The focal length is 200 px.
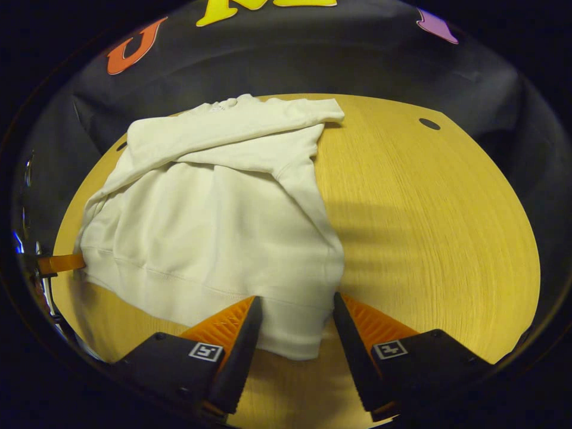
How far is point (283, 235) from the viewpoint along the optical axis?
167 mm

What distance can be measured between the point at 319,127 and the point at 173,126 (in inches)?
12.81

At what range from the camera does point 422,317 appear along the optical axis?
4.29 inches

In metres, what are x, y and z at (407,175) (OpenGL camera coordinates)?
(0.155, 0.059, -0.206)

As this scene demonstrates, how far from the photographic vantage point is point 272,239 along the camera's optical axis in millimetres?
166

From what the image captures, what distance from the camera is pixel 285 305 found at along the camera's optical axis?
130mm

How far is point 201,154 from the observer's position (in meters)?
0.242

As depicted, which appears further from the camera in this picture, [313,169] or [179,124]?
[179,124]

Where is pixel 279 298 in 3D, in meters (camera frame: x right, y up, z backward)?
(-0.006, -0.074, -0.134)

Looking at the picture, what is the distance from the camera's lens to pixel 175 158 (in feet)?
0.799

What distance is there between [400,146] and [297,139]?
0.536 feet

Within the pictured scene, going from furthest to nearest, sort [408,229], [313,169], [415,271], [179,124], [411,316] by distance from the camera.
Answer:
[179,124], [313,169], [408,229], [415,271], [411,316]

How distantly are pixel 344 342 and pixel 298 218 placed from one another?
124mm

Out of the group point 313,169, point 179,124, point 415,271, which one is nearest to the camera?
point 415,271

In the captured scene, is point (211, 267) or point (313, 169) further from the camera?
point (313, 169)

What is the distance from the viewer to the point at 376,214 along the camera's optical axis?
0.580 feet

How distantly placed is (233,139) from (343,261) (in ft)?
0.755

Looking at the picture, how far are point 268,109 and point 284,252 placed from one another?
1.011ft

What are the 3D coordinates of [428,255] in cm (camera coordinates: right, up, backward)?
(13.6, -4.4, -14.2)

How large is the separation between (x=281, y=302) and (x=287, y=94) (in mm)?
529

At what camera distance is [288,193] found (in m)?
0.192

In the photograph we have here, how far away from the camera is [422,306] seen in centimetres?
11.5
